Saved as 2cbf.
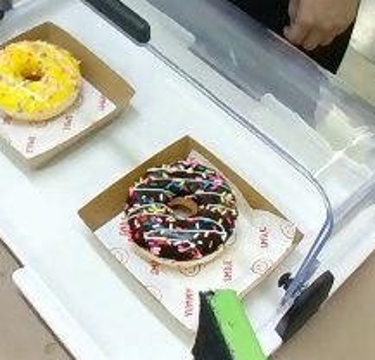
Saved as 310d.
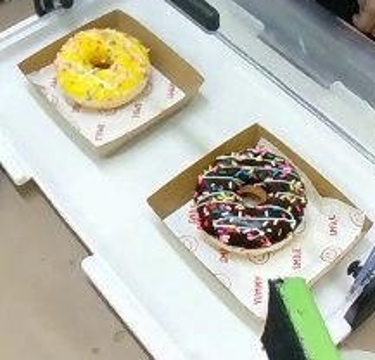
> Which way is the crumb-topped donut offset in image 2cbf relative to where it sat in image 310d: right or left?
Left
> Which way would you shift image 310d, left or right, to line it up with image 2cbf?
Left
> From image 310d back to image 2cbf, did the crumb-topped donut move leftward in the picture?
Yes
